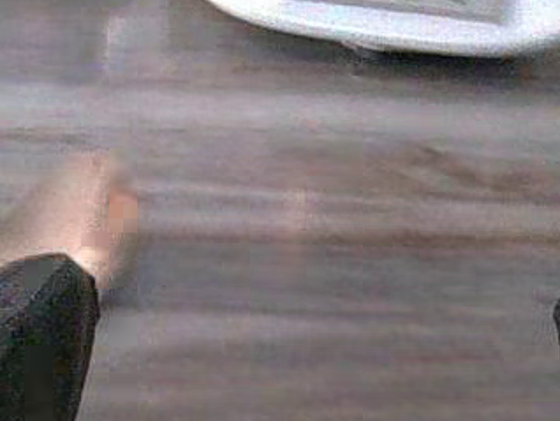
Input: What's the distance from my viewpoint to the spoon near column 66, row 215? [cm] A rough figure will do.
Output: ~21 cm.
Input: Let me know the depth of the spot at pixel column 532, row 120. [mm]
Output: ~346 mm.
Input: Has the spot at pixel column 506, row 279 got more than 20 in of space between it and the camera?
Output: No.
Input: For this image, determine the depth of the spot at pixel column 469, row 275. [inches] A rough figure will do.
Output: ~9 in.
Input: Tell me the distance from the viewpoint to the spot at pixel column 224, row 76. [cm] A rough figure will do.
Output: ~37 cm.
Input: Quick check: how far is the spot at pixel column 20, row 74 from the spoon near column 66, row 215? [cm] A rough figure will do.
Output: ~16 cm.
